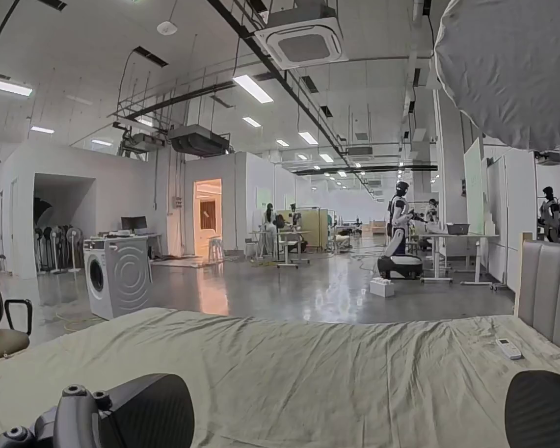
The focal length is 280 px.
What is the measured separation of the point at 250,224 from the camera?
7.783 meters

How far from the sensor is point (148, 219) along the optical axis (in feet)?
25.907

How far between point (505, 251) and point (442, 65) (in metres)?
2.945

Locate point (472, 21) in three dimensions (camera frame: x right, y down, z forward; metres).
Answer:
(0.702, -0.852, 0.737)

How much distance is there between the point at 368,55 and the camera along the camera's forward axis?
232.22 inches

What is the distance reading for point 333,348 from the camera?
901 millimetres

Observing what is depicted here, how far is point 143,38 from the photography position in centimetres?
520.5

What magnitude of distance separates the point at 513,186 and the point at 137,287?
439.9 centimetres

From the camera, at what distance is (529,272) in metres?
0.775

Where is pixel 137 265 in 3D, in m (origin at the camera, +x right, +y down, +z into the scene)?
(-1.590, 0.415, 2.841)

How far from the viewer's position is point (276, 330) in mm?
1119

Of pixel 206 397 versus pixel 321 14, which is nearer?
pixel 206 397

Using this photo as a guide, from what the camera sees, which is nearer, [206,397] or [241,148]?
[206,397]

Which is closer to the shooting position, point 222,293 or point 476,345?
point 476,345

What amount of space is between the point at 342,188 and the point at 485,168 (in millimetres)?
4574

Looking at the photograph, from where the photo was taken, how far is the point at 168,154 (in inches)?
312.73

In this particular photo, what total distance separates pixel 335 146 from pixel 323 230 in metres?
2.550

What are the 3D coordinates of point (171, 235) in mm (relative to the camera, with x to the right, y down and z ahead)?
(-3183, 299, 7811)

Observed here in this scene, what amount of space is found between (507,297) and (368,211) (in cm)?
504.6

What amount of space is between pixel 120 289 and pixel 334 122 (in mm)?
7686

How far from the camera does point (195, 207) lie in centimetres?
818.6

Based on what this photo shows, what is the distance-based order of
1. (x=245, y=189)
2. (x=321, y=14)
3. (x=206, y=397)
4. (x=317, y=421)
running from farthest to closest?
(x=245, y=189) → (x=321, y=14) → (x=206, y=397) → (x=317, y=421)

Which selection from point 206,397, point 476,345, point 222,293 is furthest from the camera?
point 222,293
